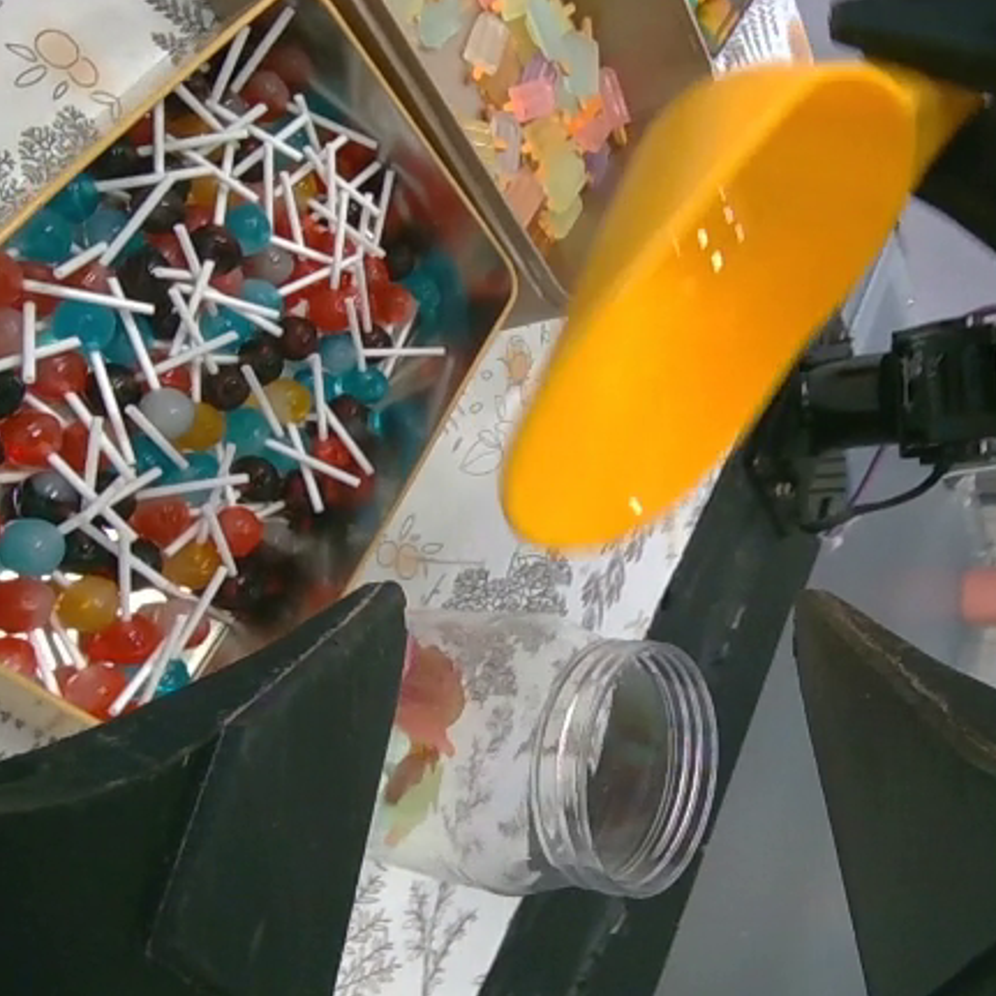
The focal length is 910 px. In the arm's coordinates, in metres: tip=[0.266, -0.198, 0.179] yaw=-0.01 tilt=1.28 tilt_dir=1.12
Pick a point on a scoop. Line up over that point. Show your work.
Scoop: pixel (766, 188)
Spot straight below the gripper: (131, 617)
Gap right in the image ≈ 0.037 m
Gap up in the image ≈ 0.085 m
Image right, in the arm's axes = (cos(yaw), sin(yaw)) = (cos(-0.01), sin(-0.01)) = (1.000, -0.010)
Image up, in the arm's axes = (-sin(yaw), cos(yaw)) = (0.010, 1.000)
Move = gap right × image right + gap up × image up = 0.037 × (1.000, -0.010) + 0.085 × (0.010, 1.000) = (0.038, 0.085) m
Target = tip + move = (0.266, -0.198) + (0.038, 0.085) = (0.304, -0.113) m
Distance to move = √(0.038² + 0.085²) = 0.093 m
Already lined up (within 0.02 m)? 0.093 ≥ 0.02, so no
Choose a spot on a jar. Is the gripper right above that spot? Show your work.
Jar: pixel (548, 747)
Spot straight below the gripper: (131, 617)
Gap right in the image ≈ 0.049 m
Gap up in the image ≈ -0.030 m
Image right, in the arm's axes = (cos(yaw), sin(yaw)) = (cos(-0.01), sin(-0.01)) = (1.000, -0.010)
Image up, in the arm's axes = (-sin(yaw), cos(yaw)) = (0.010, 1.000)
Move = gap right × image right + gap up × image up = 0.049 × (1.000, -0.010) + (-0.030) × (0.010, 1.000) = (0.049, -0.030) m
Target = tip + move = (0.266, -0.198) + (0.049, -0.030) = (0.315, -0.228) m
Distance to move = √(0.049² + (-0.030)²) = 0.057 m
Lined up (within 0.02 m)? 0.057 ≥ 0.02, so no
